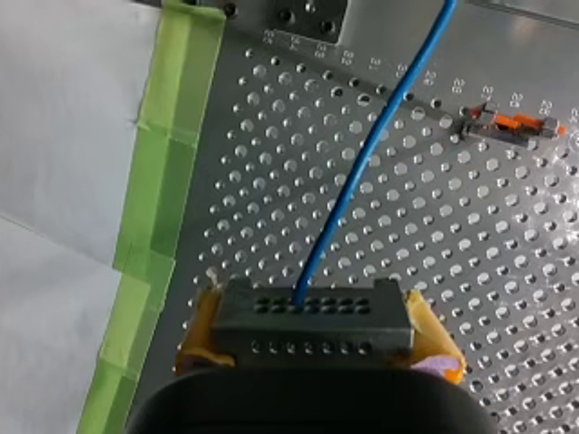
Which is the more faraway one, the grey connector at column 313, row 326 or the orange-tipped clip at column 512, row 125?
The orange-tipped clip is the farther one.

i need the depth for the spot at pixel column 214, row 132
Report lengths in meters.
0.420 meters or so.

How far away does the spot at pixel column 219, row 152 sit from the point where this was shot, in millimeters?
421 millimeters, roughly.

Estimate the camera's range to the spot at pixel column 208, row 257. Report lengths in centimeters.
It's 43.6 centimeters away.

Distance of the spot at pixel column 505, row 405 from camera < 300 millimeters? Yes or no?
no

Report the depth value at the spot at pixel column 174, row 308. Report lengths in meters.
Around 0.449 meters.

